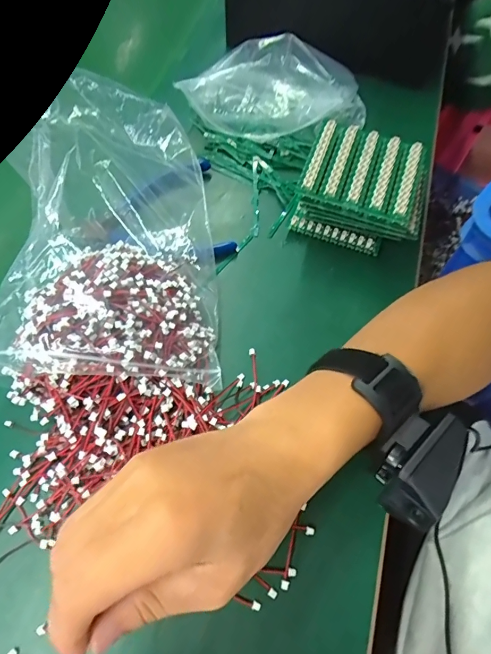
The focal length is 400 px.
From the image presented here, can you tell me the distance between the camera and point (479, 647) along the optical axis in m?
0.319

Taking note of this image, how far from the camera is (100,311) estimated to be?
0.268 meters

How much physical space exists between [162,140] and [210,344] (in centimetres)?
17.9

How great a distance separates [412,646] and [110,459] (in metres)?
0.296

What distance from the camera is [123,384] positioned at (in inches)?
10.25

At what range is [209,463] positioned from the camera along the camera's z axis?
0.175m

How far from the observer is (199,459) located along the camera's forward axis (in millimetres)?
176

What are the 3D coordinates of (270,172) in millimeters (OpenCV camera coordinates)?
(24, -149, 384)

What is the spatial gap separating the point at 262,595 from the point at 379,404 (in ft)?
0.457

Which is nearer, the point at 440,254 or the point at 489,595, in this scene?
the point at 489,595

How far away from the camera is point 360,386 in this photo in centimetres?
21.6

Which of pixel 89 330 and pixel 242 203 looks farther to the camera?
pixel 242 203

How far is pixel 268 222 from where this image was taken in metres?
0.364

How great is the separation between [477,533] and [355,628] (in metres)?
0.182

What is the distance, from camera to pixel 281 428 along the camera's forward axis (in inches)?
8.01

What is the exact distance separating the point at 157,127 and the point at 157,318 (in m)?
0.171

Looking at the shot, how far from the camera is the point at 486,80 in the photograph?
99.8 cm

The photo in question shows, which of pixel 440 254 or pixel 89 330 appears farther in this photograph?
pixel 440 254

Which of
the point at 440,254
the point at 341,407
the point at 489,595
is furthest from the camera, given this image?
the point at 440,254

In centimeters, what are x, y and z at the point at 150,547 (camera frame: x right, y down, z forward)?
(-3.4, 8.0, 14.5)

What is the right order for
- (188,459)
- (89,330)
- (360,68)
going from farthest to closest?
(360,68) > (89,330) > (188,459)

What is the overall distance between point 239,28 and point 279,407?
1.951 feet

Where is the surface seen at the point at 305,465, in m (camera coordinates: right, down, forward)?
(0.029, 0.068, 0.195)
